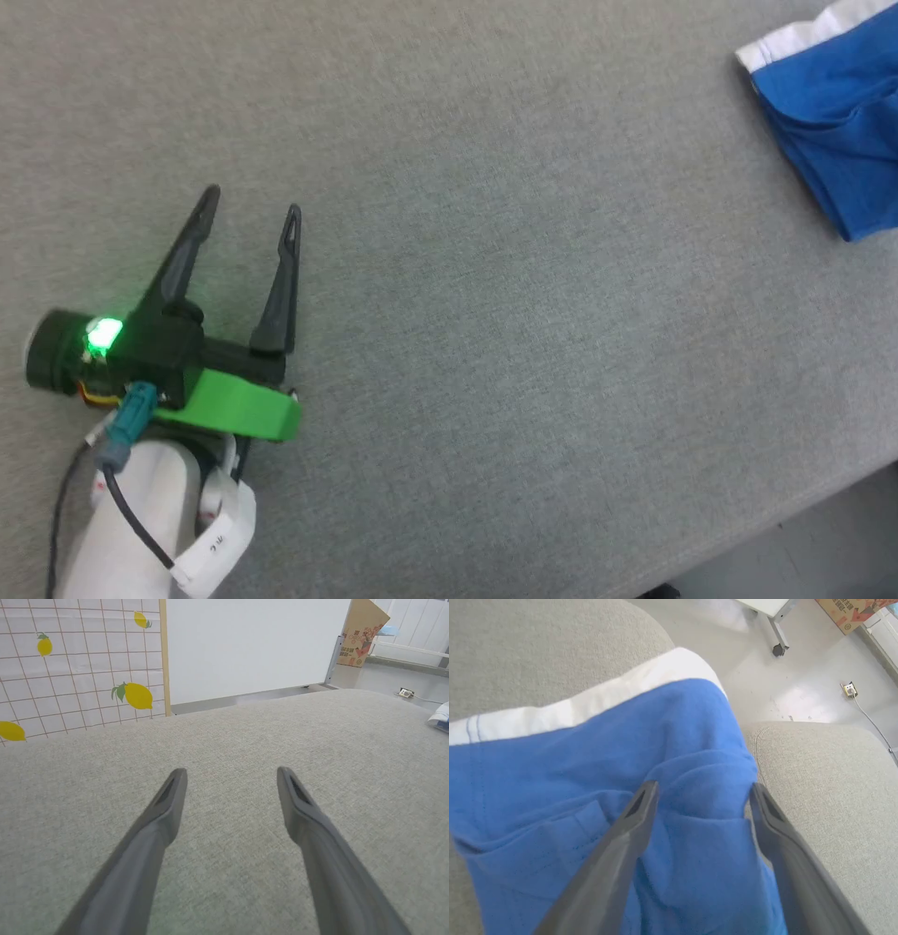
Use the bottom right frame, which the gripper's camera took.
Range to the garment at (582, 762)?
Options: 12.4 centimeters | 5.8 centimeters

12.4 centimeters

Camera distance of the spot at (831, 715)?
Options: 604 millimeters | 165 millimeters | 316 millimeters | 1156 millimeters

1156 millimeters

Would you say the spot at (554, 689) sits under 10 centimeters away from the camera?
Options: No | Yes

No

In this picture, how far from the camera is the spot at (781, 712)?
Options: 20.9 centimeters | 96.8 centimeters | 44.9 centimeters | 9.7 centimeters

96.8 centimeters

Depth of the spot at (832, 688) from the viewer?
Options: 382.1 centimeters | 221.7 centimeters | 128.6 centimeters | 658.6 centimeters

128.6 centimeters

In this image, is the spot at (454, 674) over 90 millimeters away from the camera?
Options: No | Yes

Yes

